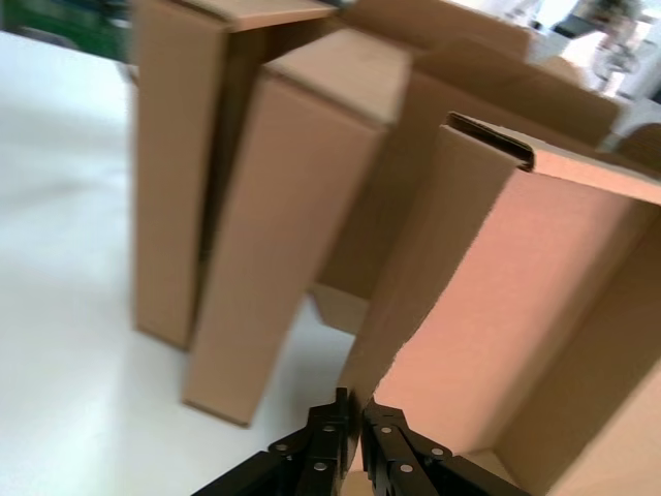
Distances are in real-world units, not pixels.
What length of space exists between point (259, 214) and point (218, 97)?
7.0cm

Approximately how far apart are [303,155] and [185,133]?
0.085 metres

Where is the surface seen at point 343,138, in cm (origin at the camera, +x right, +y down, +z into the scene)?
(0.4, -4.3, 15.4)

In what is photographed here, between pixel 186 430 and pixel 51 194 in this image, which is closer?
pixel 186 430

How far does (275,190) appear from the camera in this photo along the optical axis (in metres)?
0.174

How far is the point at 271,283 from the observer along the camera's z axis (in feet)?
0.665

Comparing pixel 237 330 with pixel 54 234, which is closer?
pixel 237 330

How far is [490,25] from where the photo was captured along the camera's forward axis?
0.293 metres

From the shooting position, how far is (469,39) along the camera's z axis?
266 millimetres

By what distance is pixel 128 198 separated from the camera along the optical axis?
425 millimetres

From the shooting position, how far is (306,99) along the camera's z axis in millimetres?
150

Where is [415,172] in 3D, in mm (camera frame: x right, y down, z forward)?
(73, -69, 356)

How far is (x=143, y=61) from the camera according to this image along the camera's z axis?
0.637 feet

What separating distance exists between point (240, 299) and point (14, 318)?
0.635 ft

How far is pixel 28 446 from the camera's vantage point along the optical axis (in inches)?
9.20

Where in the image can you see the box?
(506, 278)

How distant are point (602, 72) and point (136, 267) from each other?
10.814 feet
